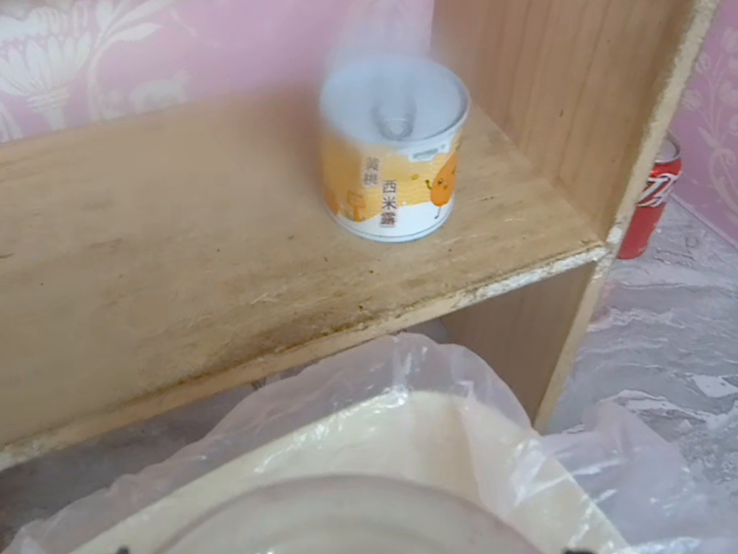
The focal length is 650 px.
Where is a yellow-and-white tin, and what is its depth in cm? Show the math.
Position in the image: (395, 102)
Endpoints: (371, 238), (402, 55)
Apparent size = sqrt((402 - 371)^2 + (238 - 55)^2) = 186 px
True size: about 9.3 cm
Depth = focal length * true size / apparent size = 650 * 9.3 / 186 = 32.5 cm
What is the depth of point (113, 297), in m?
0.317
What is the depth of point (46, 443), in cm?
26.8
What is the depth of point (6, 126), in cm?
41.0
